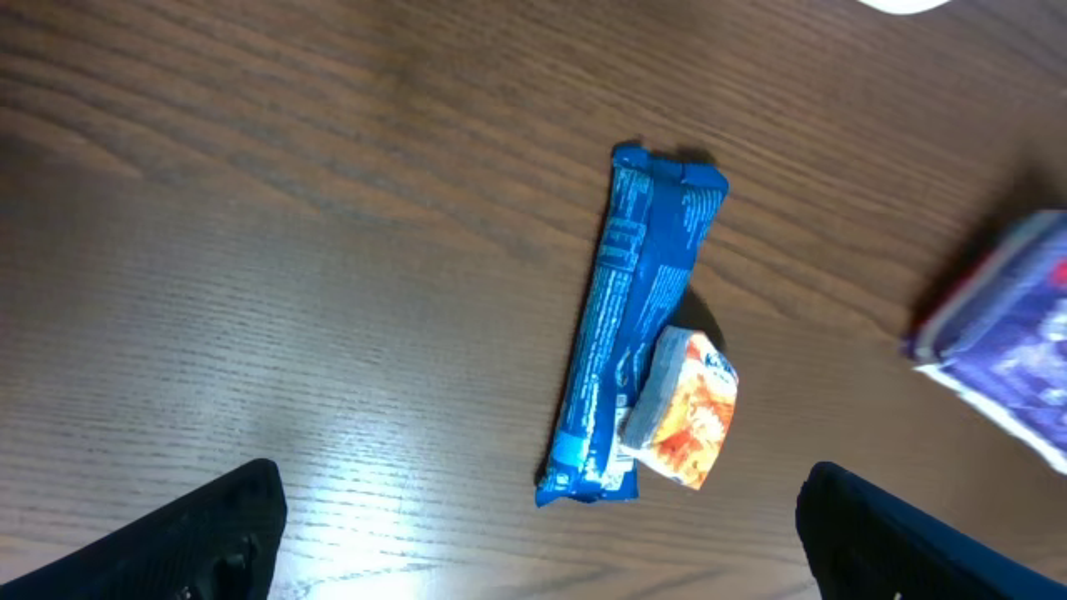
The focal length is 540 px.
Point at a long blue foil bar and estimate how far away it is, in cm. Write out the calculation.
Pixel: (669, 192)
Opposite edges: (595, 501), (673, 162)
Size in pixels = sqrt((673 - 595)^2 + (501 - 162)^2) = 348 px
Actual size ≈ 18.6 cm
Distance from the camera = focal length * actual size / size in pixels = 540 * 18.6 / 348 = 28.9 cm
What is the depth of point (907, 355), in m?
0.373
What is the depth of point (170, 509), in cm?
7.5
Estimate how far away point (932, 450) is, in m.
0.401
